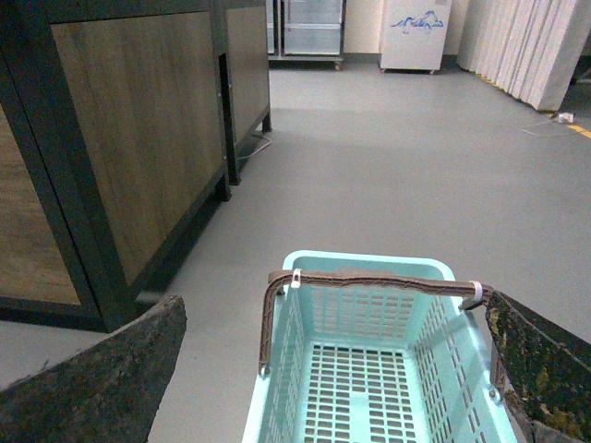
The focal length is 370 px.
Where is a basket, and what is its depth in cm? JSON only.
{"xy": [372, 364], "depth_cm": 68.4}
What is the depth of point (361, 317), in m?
0.682
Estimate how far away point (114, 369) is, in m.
0.072
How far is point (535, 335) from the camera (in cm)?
8.1
